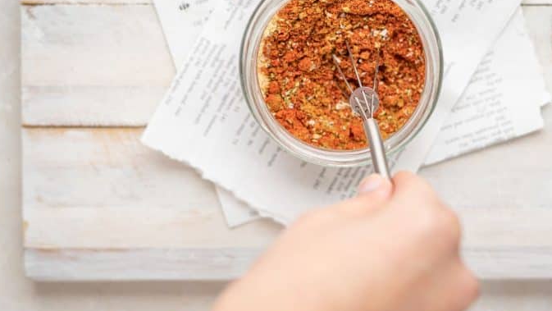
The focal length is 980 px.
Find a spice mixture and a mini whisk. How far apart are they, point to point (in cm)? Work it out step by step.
Spice mixture: pixel (317, 75), depth ≈ 45.0 cm
Mini whisk: pixel (366, 111), depth ≈ 43.1 cm
Gap in the image plane ≈ 2.7 cm
Depth gap = 45.0 - 43.1 = 1.9 cm
Total distance = √(gap in the image plane² + depth gap²) = √(2.7² + 1.9²) = 3.3 cm
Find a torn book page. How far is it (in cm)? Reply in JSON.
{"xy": [474, 111], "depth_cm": 47.7}
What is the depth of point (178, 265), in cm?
48.3
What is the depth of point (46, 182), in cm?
48.1
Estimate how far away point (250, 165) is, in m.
0.476
